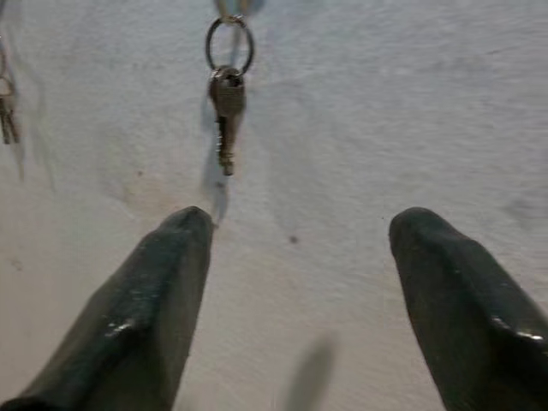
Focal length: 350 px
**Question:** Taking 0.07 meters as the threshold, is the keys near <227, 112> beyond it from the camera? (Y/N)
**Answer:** Y.

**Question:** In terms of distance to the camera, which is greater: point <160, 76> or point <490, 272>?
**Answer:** point <160, 76>

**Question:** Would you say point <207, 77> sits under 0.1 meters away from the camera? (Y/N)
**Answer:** N.

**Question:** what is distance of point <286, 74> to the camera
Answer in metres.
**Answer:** 0.151

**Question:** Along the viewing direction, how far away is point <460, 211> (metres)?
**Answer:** 0.127

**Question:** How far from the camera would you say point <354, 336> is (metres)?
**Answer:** 0.168

